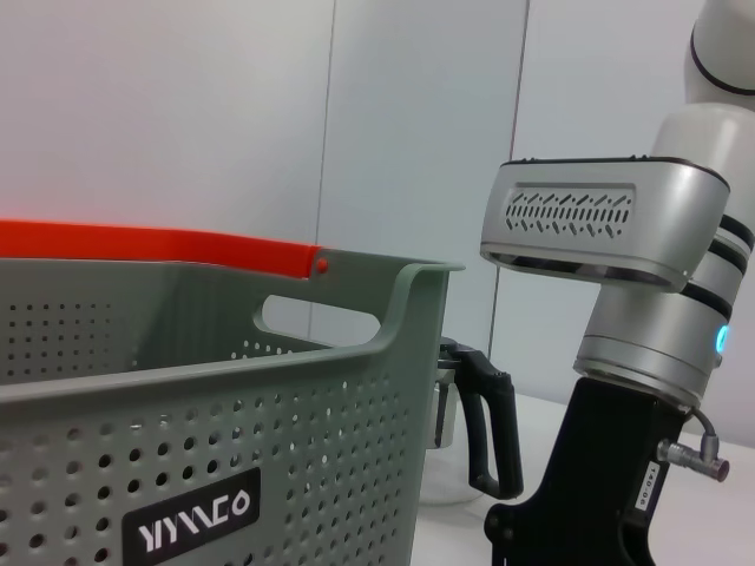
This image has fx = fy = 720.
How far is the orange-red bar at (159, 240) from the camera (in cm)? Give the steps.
True size ~ 2.4 cm
Edges: (158, 261), (160, 228)
Apparent size = sqrt((160 - 158)**2 + (261 - 228)**2) = 33 px
Depth = focal length * true size / apparent size = 720 * 2.4 / 33 = 52.4 cm
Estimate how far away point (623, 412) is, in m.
0.316
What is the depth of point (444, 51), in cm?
79.4
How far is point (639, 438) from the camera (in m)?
0.310
